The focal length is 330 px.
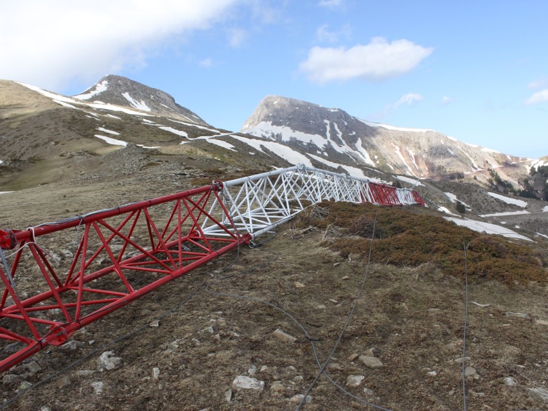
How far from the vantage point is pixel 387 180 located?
6973cm

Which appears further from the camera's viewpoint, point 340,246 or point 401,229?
point 401,229

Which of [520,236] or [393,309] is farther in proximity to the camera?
[520,236]

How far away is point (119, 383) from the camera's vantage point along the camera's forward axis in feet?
15.6

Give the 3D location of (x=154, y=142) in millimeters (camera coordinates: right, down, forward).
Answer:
(-20067, -10627, 56147)

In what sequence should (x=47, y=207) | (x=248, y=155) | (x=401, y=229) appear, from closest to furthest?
(x=401, y=229)
(x=47, y=207)
(x=248, y=155)

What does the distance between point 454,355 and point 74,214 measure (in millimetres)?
15978

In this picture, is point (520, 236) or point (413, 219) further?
point (520, 236)

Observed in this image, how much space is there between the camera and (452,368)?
16.5 ft

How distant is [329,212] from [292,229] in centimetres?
255

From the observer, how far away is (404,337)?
234 inches

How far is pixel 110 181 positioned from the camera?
88.5ft

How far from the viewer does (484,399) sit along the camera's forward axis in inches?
172

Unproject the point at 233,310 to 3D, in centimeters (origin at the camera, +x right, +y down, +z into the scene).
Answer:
(-83, 216, 686)

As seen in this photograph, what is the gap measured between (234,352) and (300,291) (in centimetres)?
279

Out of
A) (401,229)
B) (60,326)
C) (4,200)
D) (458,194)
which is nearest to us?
(60,326)

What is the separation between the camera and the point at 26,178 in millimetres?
34402

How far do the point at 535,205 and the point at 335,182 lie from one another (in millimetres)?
76599

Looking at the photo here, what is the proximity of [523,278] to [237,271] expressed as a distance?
7213 millimetres

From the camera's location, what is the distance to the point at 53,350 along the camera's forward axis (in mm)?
5601

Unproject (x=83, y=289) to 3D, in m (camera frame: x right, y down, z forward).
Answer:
(-3.70, 1.64, 6.51)

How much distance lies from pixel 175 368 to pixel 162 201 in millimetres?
4931

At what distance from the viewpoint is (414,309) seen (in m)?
7.00
